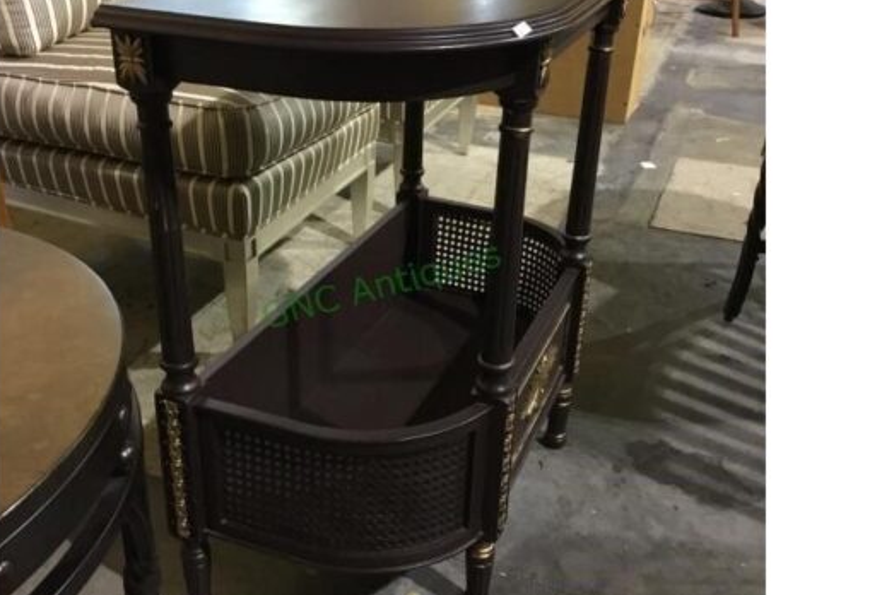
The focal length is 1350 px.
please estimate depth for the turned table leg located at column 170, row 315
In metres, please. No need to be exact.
approximately 1.6 m
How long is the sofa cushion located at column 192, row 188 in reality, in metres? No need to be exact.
approximately 0.6 m
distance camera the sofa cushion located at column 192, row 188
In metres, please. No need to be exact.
approximately 2.1 m
